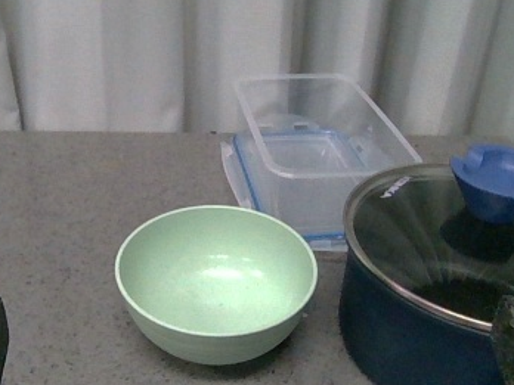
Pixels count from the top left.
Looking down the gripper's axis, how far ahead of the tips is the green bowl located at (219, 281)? 28.0 cm.
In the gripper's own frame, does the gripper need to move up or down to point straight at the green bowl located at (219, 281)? Down.
